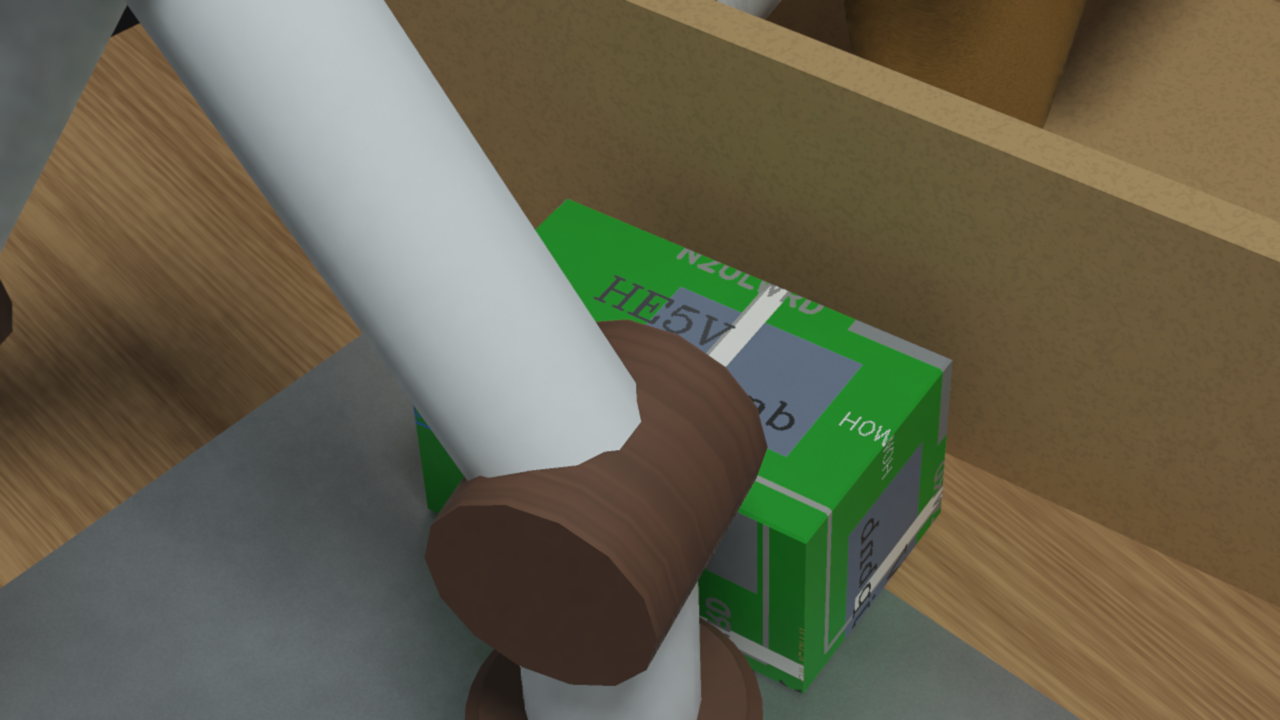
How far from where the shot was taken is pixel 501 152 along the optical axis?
77.3 centimetres

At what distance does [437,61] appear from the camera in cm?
76.4

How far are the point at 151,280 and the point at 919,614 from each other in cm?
27.3

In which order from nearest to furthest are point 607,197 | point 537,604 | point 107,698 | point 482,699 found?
point 537,604
point 482,699
point 107,698
point 607,197

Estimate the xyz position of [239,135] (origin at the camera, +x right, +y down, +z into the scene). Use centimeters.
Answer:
(-8.1, -4.6, 51.0)

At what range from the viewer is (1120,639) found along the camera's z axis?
26.92 inches

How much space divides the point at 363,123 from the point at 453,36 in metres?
0.251

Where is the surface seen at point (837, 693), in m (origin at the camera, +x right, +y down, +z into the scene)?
(0.053, 0.090, 0.674)

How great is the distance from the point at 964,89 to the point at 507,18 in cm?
15.3

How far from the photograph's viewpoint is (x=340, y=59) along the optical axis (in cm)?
50.1

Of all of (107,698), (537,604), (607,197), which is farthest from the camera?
(607,197)

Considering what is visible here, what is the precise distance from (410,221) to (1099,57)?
40.5 centimetres

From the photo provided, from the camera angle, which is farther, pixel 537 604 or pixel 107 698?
pixel 107 698

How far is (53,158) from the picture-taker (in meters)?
0.843

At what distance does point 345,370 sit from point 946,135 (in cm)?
21.3

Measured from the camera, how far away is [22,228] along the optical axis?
2.685 feet

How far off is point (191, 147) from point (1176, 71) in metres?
0.334

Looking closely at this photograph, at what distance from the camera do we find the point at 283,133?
50.5 cm

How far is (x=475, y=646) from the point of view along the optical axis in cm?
68.9

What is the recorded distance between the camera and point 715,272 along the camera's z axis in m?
0.700

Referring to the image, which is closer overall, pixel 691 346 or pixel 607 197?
pixel 691 346

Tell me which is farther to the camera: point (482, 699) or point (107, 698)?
point (107, 698)

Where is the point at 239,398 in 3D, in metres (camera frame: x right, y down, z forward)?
(-0.121, 0.012, 0.760)
